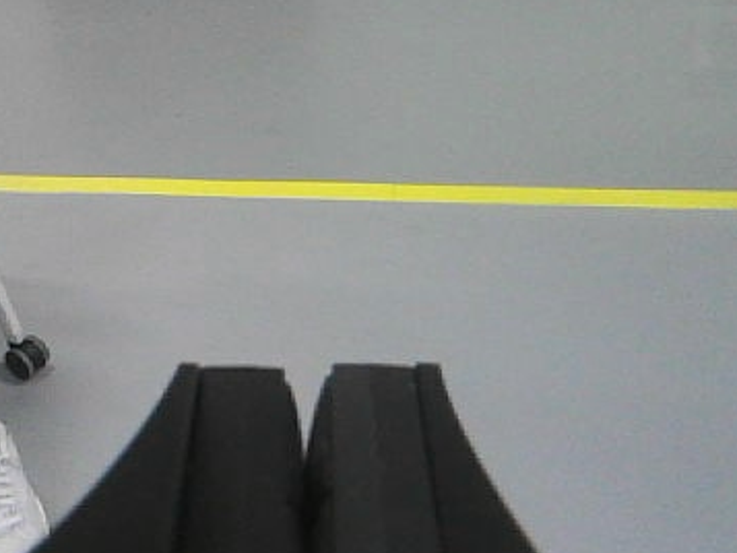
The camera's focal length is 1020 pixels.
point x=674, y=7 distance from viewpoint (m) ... 2.4
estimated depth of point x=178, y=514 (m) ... 0.1
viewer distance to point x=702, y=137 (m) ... 1.9
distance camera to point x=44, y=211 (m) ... 1.8
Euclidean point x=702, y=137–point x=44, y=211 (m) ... 1.2
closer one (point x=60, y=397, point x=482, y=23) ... point x=60, y=397
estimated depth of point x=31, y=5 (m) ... 2.5
